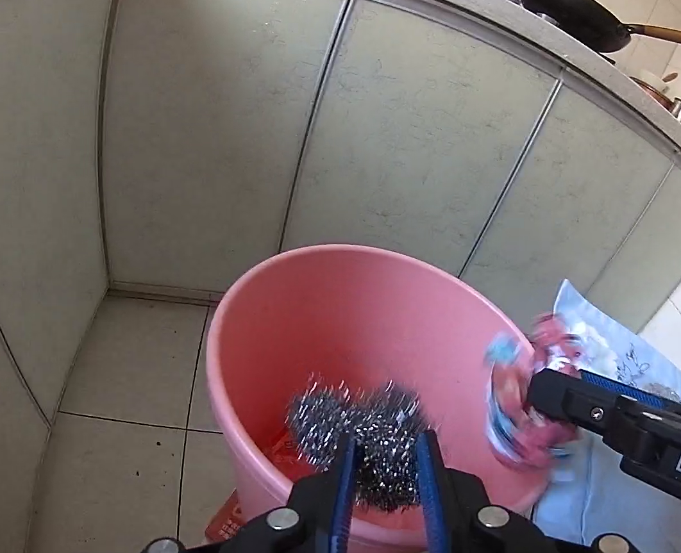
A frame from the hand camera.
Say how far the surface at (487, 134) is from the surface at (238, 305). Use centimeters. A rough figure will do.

61 cm

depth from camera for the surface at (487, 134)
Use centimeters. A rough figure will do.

66 cm

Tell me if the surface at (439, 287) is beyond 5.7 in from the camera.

yep

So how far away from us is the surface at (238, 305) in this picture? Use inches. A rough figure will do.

9 in

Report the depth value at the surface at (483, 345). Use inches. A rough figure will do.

12 in

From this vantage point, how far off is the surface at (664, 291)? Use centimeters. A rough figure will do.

94 cm

